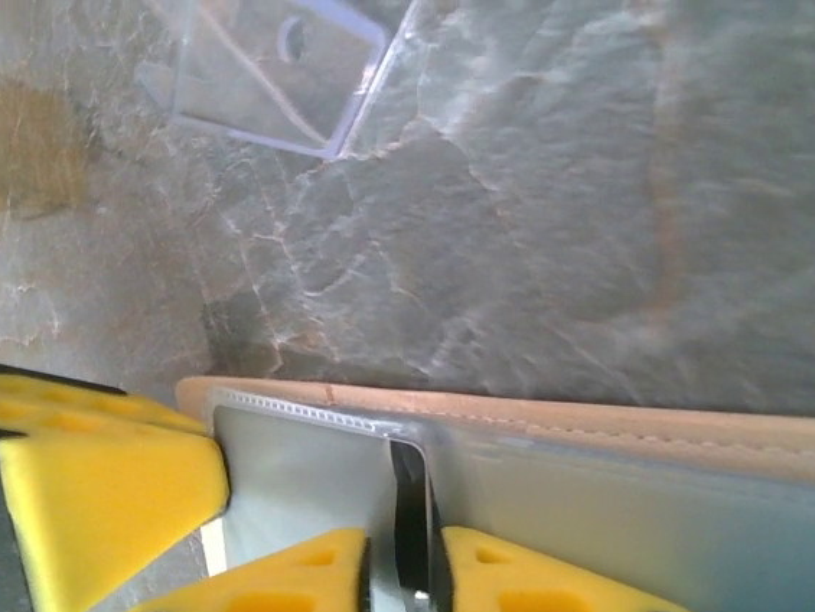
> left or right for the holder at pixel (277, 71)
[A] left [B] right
A
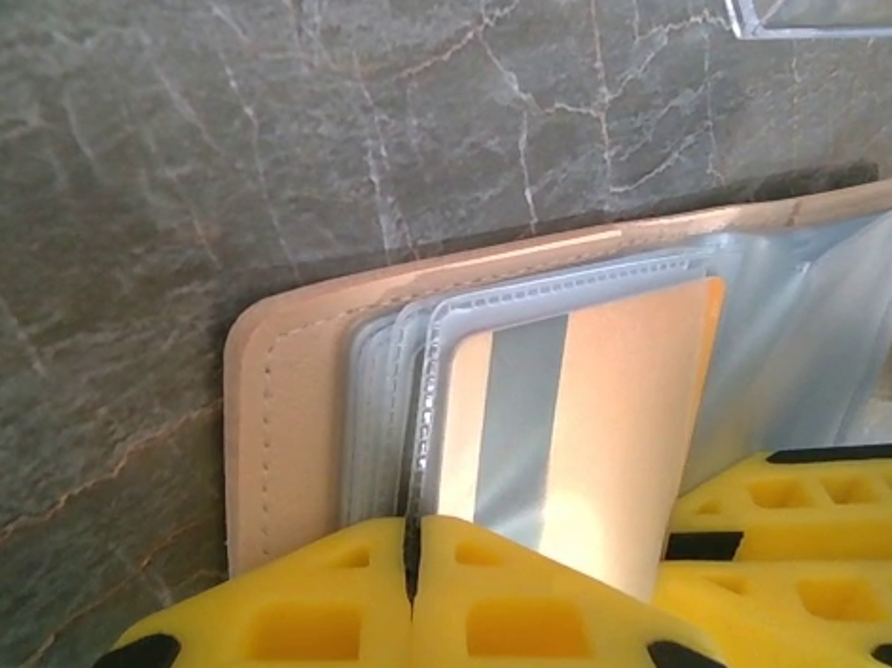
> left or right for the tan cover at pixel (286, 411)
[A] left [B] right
A
